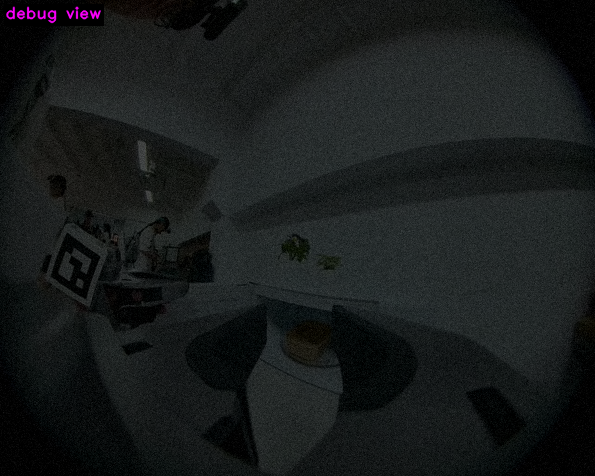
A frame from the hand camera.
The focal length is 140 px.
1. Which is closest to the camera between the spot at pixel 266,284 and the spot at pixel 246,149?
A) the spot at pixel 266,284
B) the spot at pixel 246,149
A) the spot at pixel 266,284
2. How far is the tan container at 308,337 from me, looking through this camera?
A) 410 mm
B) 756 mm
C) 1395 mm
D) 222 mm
A) 410 mm
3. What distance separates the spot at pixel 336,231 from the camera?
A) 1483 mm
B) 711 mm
B) 711 mm
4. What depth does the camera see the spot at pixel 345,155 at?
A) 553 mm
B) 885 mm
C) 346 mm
A) 553 mm
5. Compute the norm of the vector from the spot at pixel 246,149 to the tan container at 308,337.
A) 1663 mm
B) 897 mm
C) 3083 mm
A) 1663 mm
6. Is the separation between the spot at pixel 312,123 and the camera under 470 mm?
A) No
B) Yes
A) No
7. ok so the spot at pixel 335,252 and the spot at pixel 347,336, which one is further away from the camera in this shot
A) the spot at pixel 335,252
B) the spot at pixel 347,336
A) the spot at pixel 335,252
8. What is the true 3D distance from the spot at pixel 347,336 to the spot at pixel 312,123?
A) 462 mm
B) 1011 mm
B) 1011 mm
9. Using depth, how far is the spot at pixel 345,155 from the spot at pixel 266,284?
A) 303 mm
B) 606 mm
B) 606 mm
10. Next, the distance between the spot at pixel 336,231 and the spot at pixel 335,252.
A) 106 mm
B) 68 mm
A) 106 mm
